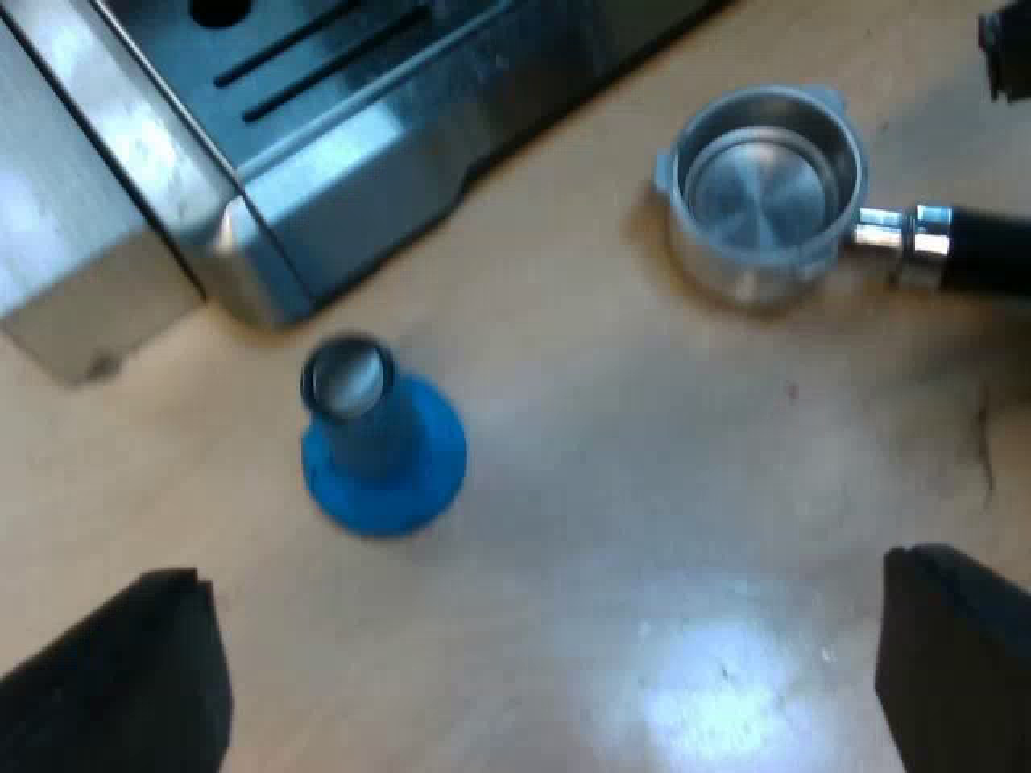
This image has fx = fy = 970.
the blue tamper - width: 5 centimetres.
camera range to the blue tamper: 26 centimetres.
